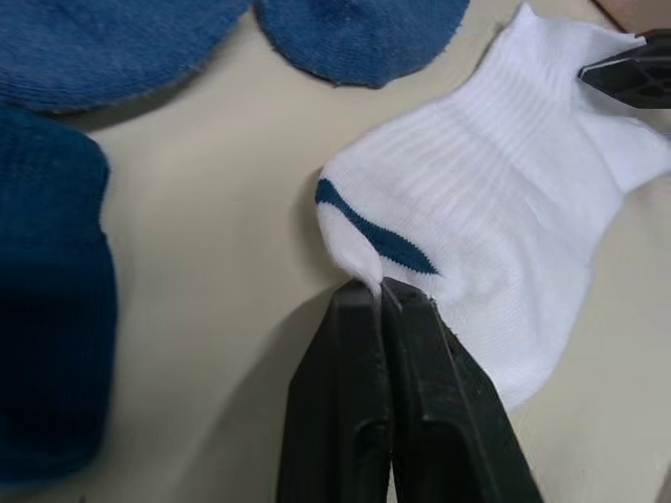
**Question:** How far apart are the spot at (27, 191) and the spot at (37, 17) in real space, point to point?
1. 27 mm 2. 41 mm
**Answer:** 2. 41 mm

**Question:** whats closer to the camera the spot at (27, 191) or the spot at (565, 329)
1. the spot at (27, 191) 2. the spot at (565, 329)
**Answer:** 1. the spot at (27, 191)

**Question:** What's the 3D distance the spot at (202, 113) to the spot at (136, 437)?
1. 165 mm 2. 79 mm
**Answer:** 2. 79 mm

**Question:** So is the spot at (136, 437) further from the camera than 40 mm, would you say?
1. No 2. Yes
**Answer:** 2. Yes

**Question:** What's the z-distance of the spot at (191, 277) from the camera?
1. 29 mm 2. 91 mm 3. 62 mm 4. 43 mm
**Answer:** 2. 91 mm

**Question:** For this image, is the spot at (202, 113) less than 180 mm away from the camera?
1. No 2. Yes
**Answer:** 2. Yes

